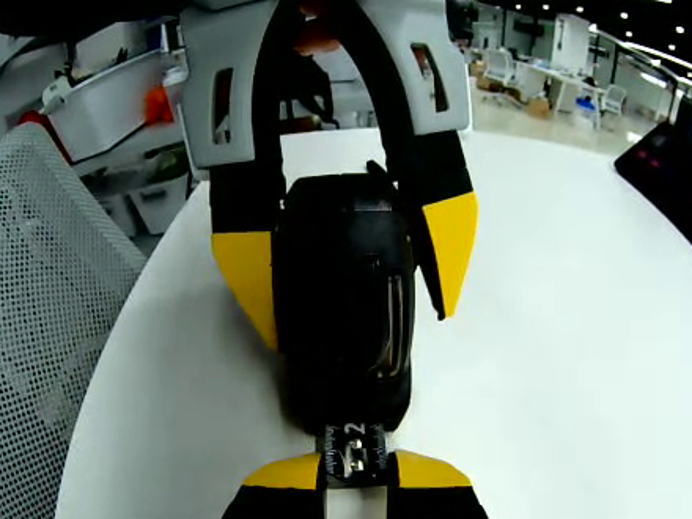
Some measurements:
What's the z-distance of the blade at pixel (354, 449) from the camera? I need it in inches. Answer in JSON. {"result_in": 4.4}
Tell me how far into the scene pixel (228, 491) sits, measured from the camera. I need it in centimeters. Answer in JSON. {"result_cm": 10.8}
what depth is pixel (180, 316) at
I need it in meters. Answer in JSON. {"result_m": 0.192}
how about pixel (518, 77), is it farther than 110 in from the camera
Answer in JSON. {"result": true}
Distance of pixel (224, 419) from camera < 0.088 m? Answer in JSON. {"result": false}
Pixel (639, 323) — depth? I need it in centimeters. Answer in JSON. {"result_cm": 16.3}
